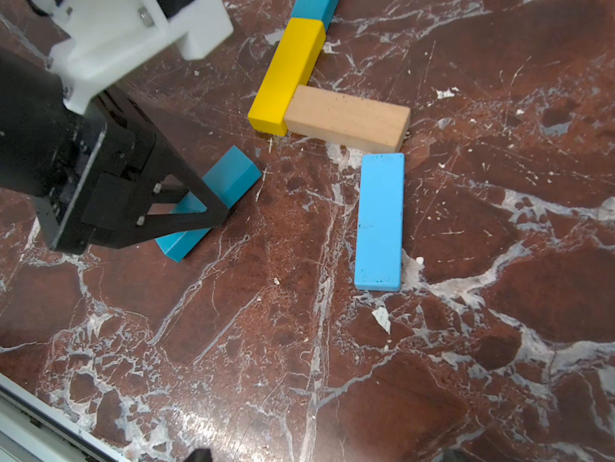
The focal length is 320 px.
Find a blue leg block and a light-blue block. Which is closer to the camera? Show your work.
Blue leg block: at (323, 6), depth ≈ 26.4 cm
Light-blue block: at (378, 270), depth ≈ 20.5 cm
Depths: 20.5 < 26.4
Closer: light-blue block
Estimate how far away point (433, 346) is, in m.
0.20
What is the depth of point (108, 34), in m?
0.15
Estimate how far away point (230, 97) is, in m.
0.28
